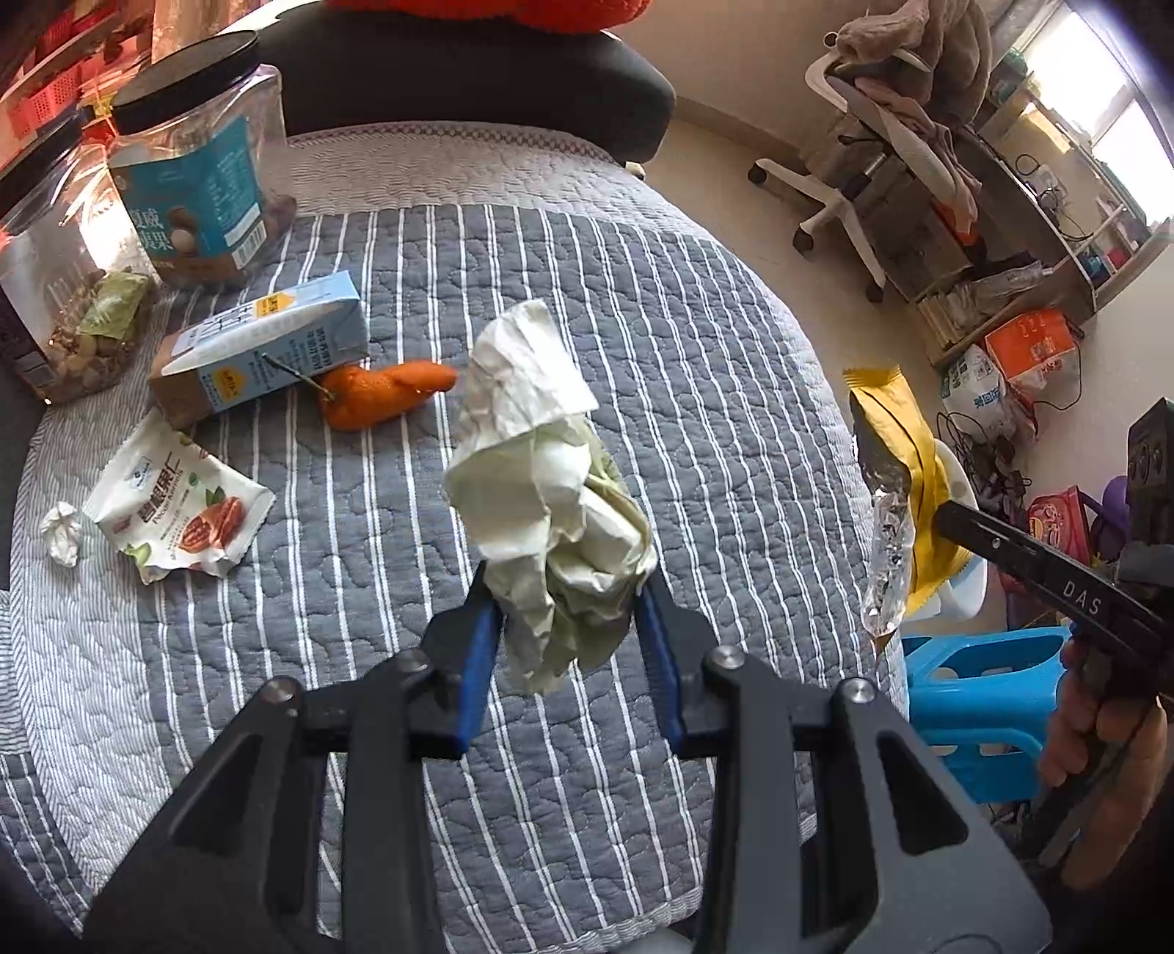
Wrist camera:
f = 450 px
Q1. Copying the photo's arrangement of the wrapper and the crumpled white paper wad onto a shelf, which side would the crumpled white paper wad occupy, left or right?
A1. left

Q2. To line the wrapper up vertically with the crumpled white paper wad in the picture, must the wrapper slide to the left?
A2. yes

